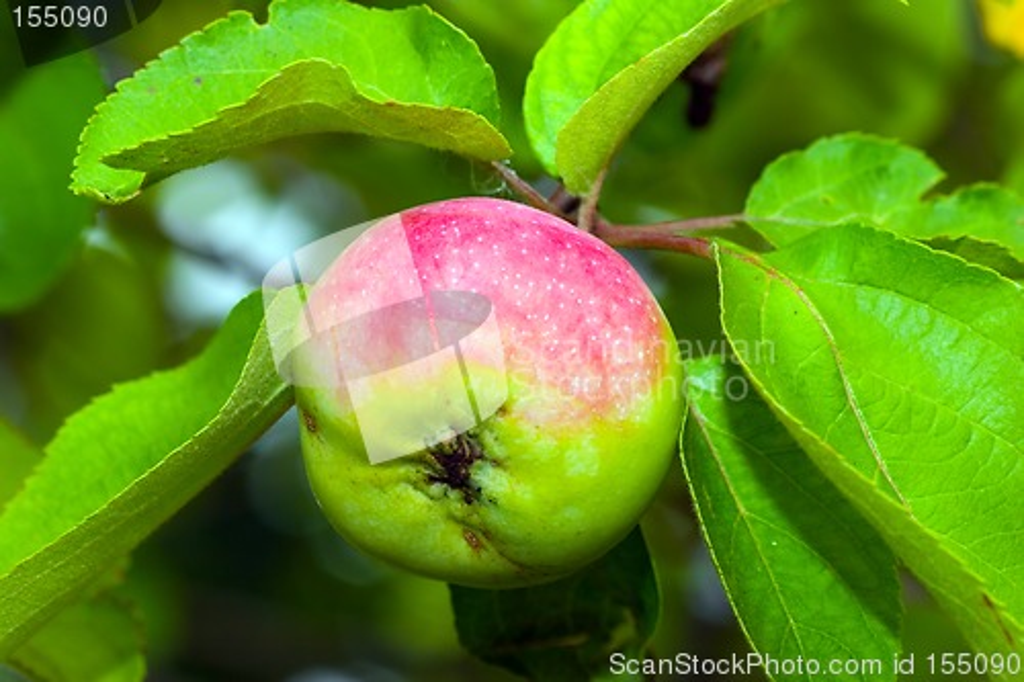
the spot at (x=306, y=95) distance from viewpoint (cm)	36.5
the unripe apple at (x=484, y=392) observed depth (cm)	35.9
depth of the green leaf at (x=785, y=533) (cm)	39.9
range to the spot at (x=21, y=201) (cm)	54.5
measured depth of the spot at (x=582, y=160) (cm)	40.0
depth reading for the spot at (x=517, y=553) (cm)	37.3
